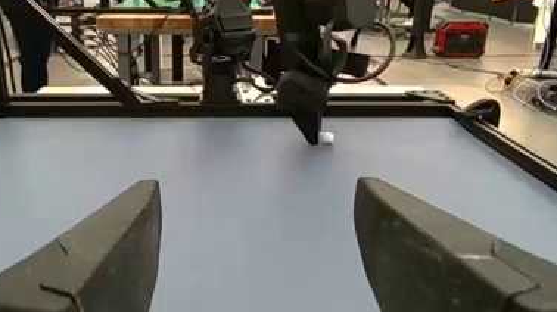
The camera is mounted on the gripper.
1. distance from camera to pixel (106, 255)? Answer in inches.
About 2.7 inches
2. is pixel (140, 156) nearer to camera compared to pixel (398, 196)
No
3. Which of pixel (71, 281) or pixel (401, 118) is the shorter distance from the camera?
Pixel (71, 281)
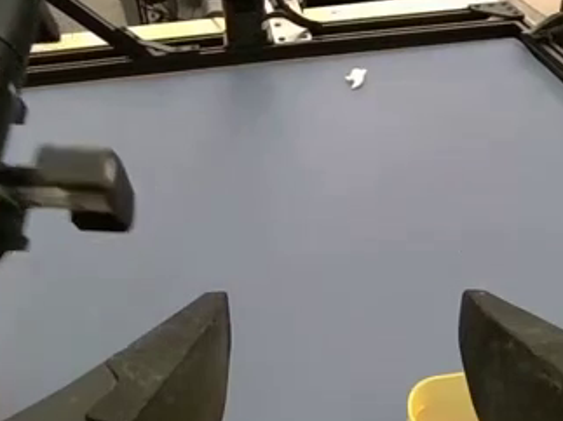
4. distance from camera to pixel (288, 310)? Answer in inches.
About 16.3 inches
5. is pixel (35, 388) nearer to camera compared to pixel (93, 16)
Yes
6. Which of pixel (244, 399) or pixel (103, 87) is the shorter distance from the camera?
Pixel (244, 399)
